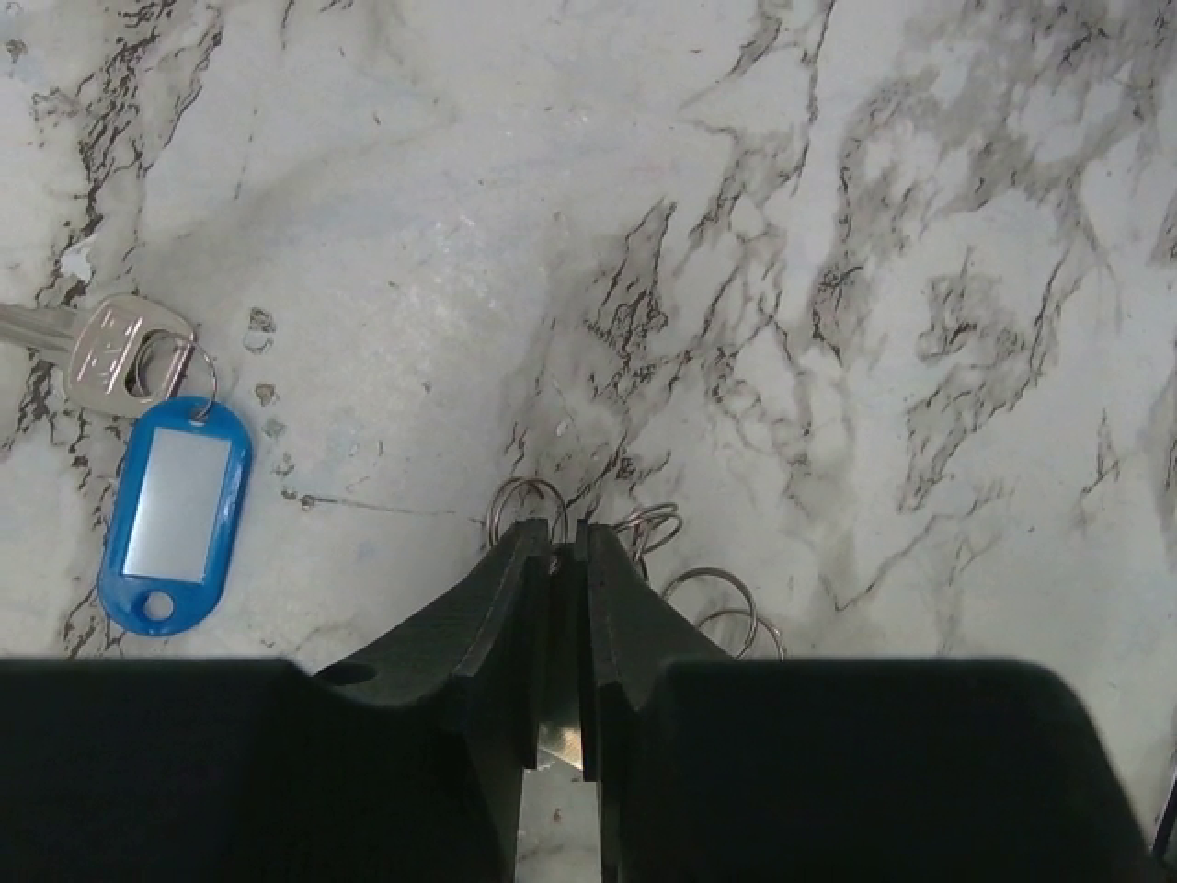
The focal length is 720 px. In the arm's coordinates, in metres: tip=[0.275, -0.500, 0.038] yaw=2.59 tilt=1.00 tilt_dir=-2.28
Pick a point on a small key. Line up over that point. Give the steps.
Small key: at (96, 348)
Spot straight below the gripper: (547, 540)
Error right in the image: about -0.094 m
Error up in the image: about 0.038 m
Image right, in the arm's axes = (cos(yaw), sin(yaw)) = (cos(2.59), sin(2.59)) = (-0.852, 0.524)
Image up, in the arm's axes = (-sin(yaw), cos(yaw)) = (-0.524, -0.852)
Move = error right * image right + error up * image up = -0.094 * (-0.852, 0.524) + 0.038 * (-0.524, -0.852) = (0.060, -0.082) m
Goal = tip + move = (0.275, -0.500) + (0.060, -0.082) = (0.335, -0.582) m
Length of the move = sqrt(0.060^2 + (-0.082)^2) = 0.102 m
Lined up already (within 0.02 m)? 0.102 >= 0.02, so no
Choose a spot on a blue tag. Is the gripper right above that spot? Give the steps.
Blue tag: at (186, 468)
Spot straight below the gripper: (547, 540)
Error right in the image: about -0.075 m
Error up in the image: about 0.014 m
Image right, in the arm's axes = (cos(yaw), sin(yaw)) = (cos(2.59), sin(2.59)) = (-0.852, 0.524)
Image up, in the arm's axes = (-sin(yaw), cos(yaw)) = (-0.524, -0.852)
Move = error right * image right + error up * image up = -0.075 * (-0.852, 0.524) + 0.014 * (-0.524, -0.852) = (0.057, -0.051) m
Goal = tip + move = (0.275, -0.500) + (0.057, -0.051) = (0.332, -0.551) m
Length of the move = sqrt(0.057^2 + (-0.051)^2) = 0.076 m
Lined up (within 0.02 m)? 0.076 >= 0.02, so no
